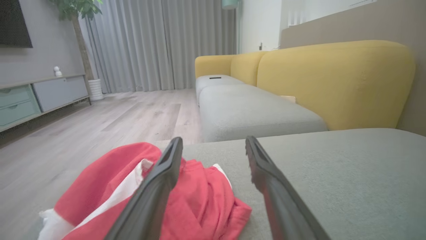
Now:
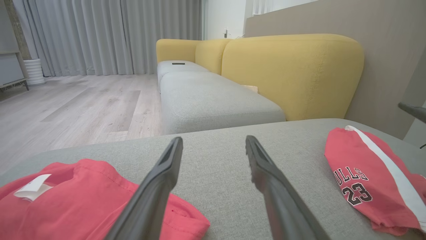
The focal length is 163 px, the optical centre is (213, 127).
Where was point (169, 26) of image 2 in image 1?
[206, 44]
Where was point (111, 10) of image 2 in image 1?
[157, 35]
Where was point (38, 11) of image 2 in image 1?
[99, 40]
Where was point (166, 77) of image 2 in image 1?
[204, 90]
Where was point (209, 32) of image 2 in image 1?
[244, 46]
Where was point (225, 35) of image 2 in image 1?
[260, 48]
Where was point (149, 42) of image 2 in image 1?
[188, 59]
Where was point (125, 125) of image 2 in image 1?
[169, 135]
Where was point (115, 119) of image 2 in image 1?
[160, 129]
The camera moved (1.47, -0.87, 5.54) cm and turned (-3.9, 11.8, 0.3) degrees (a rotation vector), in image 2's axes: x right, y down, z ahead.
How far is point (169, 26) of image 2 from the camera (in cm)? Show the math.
Match in image 1: (206, 44)
Lens distortion: small
Corrected for the turn = (206, 44) rotated by (3.9, -11.8, -0.3) degrees = (170, 27)
Parallax in x = 170 − 169 = 1 px, too small to triangulate
Depth by eye ≈ 317.8 cm
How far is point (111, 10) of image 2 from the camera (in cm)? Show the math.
Match in image 1: (157, 35)
Lens distortion: small
Corrected for the turn = (157, 35) rotated by (3.9, -11.8, -0.3) degrees = (112, 9)
Parallax in x = 112 − 111 = 1 px, too small to triangulate
Depth by eye ≈ 278.4 cm
